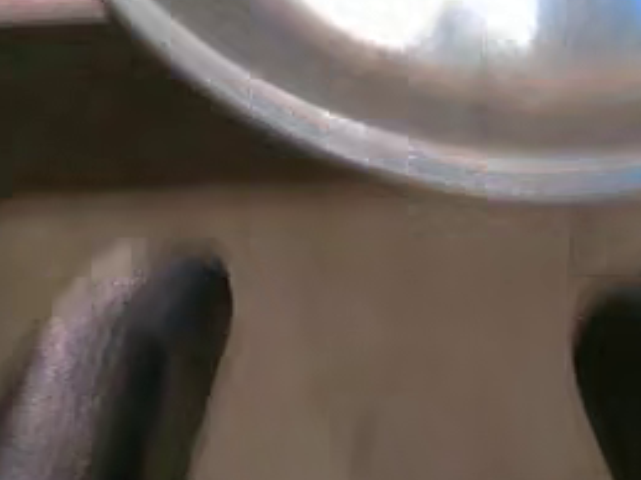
Quick check: how far is pixel (345, 327) from pixel (303, 310)?
1: 1.1 centimetres
2: 2.2 centimetres
3: 4.5 centimetres
2

What's the z-distance of pixel (424, 295) from the camera?
1: 48.2 centimetres
2: 30.8 centimetres
3: 75.2 centimetres
1

depth of pixel (330, 335)
1: 49.3 centimetres
2: 26.4 centimetres
1

What distance is there between pixel (1, 303) and pixel (424, 295)?
1: 68.8 centimetres
2: 20.2 centimetres
3: 37.2 centimetres
2

What distance separates pixel (387, 411) from the camera?
1: 197.6 centimetres
2: 51.6 centimetres
3: 101.0 centimetres
2

how about pixel (600, 312), is it farther than 17 centimetres from the camera
1: Yes
2: No
2

distance from camera to pixel (303, 310)?
1: 68.7 centimetres
2: 48.6 centimetres
2

Find the depth of pixel (1, 303).
1: 79.7 centimetres
2: 48.6 centimetres
3: 130.6 centimetres
2

